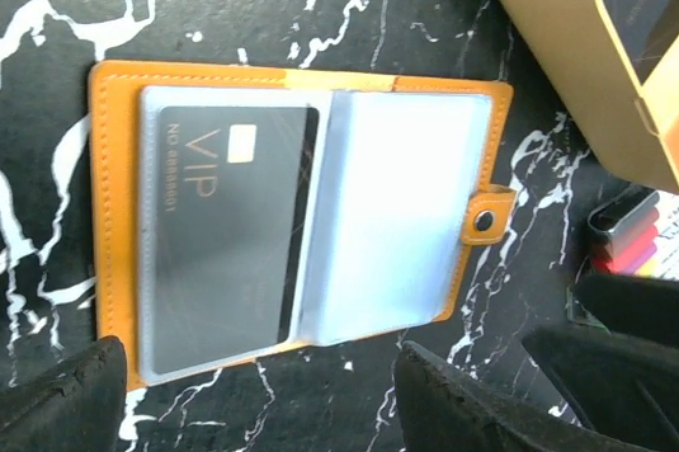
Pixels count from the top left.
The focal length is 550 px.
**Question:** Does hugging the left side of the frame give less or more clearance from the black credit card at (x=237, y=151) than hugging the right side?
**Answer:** less

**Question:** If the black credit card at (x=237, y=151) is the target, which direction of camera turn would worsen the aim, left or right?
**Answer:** right

